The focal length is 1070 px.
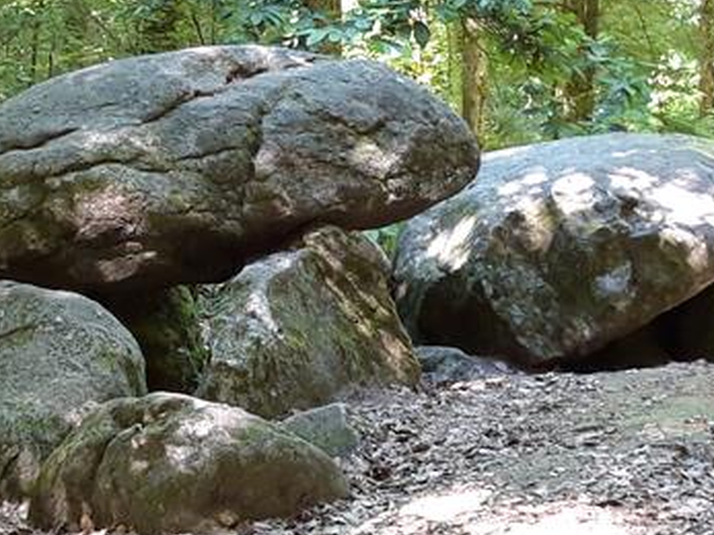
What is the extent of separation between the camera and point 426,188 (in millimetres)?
7302

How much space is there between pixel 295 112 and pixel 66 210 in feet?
5.36

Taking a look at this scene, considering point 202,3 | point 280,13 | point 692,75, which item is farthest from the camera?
point 692,75

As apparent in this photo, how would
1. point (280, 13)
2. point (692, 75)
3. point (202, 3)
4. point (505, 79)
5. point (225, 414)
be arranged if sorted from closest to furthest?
1. point (225, 414)
2. point (280, 13)
3. point (202, 3)
4. point (505, 79)
5. point (692, 75)

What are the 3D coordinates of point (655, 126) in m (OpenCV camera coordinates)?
(3.89, -1.85, 14.05)

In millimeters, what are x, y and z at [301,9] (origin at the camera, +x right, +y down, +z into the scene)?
(-450, -2080, 8506)

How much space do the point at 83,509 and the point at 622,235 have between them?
4609 mm

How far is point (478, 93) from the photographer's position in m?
12.2

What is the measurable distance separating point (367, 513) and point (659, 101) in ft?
43.3

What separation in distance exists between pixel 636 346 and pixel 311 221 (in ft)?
9.69

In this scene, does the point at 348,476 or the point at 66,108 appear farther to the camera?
the point at 66,108

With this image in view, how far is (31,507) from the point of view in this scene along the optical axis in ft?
16.1

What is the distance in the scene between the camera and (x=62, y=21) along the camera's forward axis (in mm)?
11454

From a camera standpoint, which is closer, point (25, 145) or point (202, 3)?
point (25, 145)

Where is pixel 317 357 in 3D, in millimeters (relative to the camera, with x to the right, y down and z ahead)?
(-243, 544, 6554)

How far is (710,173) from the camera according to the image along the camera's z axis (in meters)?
8.23

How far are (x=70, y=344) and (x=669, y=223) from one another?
4.38 meters

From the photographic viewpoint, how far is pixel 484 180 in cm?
890

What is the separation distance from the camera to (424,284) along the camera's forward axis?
8.44m

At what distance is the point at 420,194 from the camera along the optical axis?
7298 mm

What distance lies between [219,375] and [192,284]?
1.50 m

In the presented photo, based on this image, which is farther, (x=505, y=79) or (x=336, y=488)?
(x=505, y=79)

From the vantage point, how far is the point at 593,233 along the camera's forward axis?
788 centimetres
